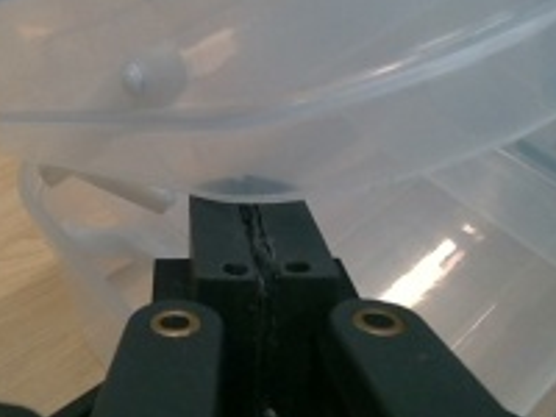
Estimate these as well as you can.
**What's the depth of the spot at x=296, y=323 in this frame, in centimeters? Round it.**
That's 8 centimeters.

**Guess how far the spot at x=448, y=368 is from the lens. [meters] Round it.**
I'd estimate 0.07 meters.

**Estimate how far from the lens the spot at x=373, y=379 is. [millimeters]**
I'd say 67 millimeters.

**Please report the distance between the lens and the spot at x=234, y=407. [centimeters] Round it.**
Roughly 8 centimeters from the viewpoint.

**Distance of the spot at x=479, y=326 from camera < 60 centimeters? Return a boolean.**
True

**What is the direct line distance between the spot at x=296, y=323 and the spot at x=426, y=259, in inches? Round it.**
I'd say 11 inches.

